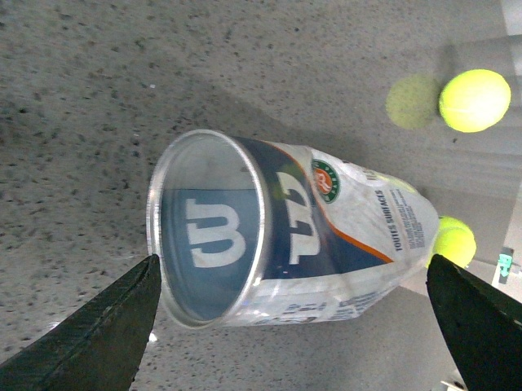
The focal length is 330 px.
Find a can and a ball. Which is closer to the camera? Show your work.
Can: pixel (269, 232), depth: about 10.8 cm
Ball: pixel (474, 101), depth: about 34.4 cm
Comparison: 10.8 < 34.4
Closer: can
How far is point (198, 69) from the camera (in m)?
0.16
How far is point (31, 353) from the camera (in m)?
0.06
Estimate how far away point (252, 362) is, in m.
0.23
